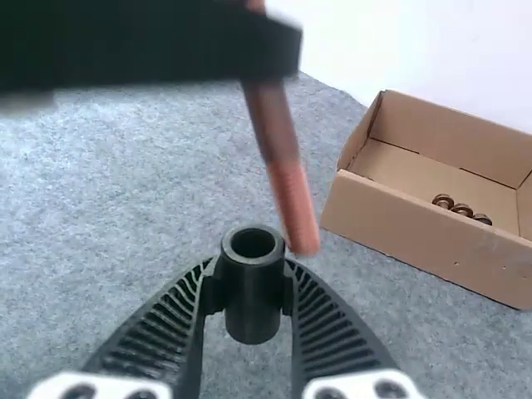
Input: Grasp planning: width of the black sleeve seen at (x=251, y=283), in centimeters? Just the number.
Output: 2.4
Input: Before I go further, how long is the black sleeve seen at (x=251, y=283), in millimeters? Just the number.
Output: 42
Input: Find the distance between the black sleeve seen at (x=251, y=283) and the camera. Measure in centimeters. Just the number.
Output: 11.4
